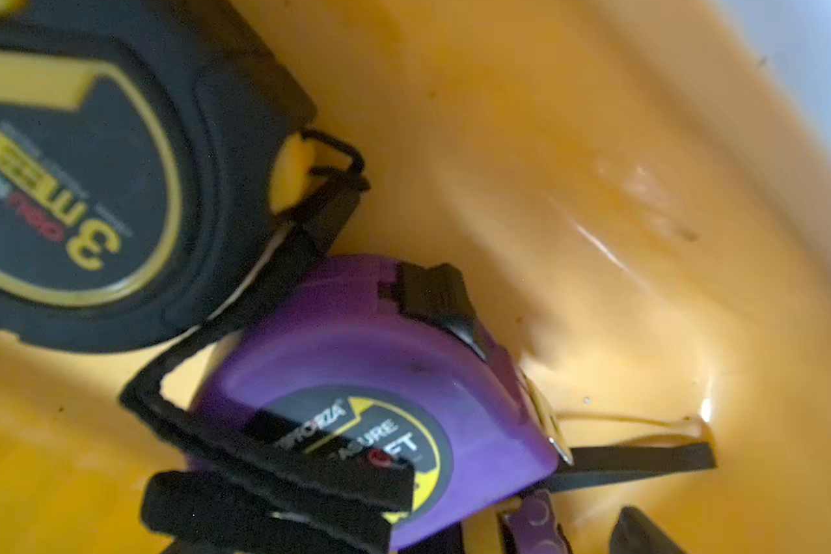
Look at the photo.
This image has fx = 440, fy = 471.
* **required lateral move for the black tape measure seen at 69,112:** Left
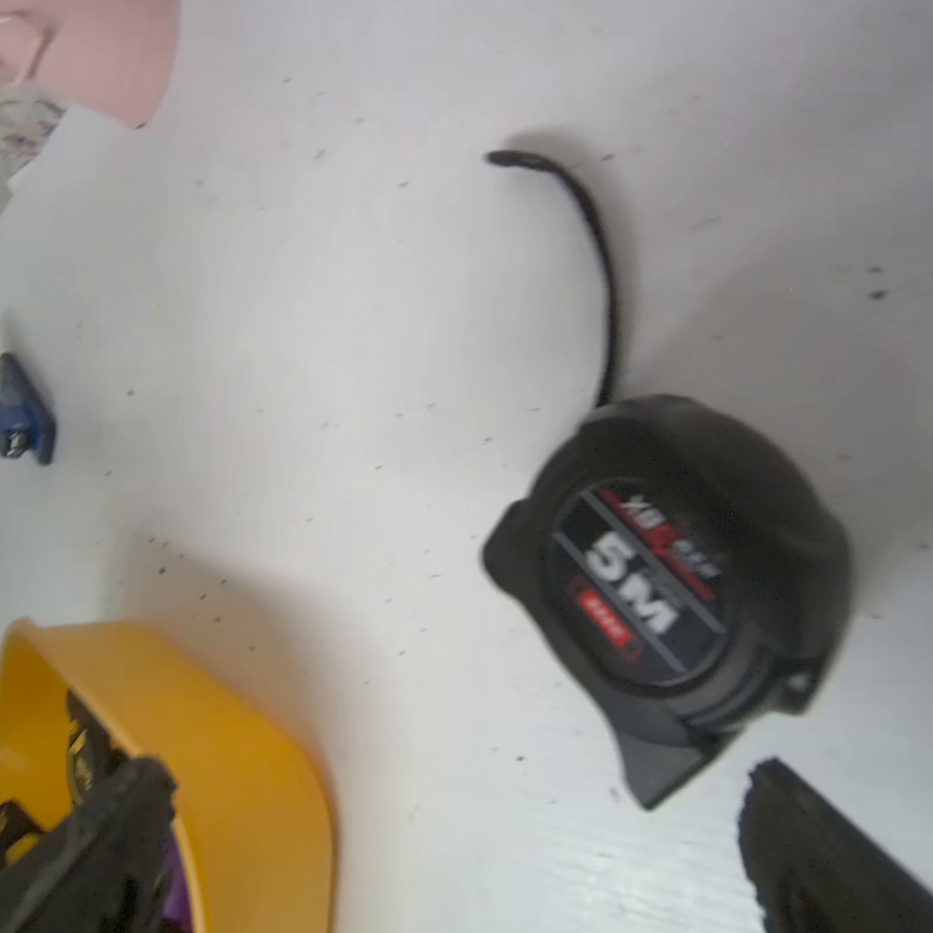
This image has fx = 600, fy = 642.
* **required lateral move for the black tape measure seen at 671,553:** Right
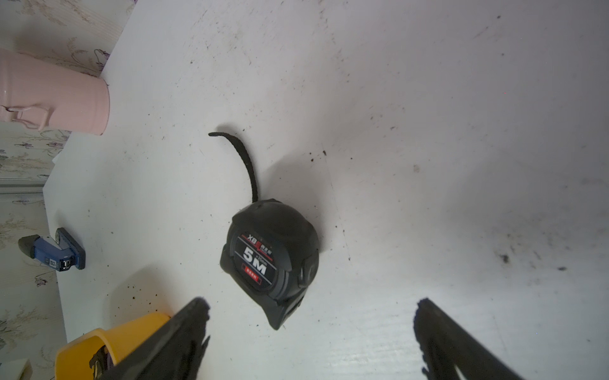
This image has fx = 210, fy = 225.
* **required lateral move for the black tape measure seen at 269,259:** Left
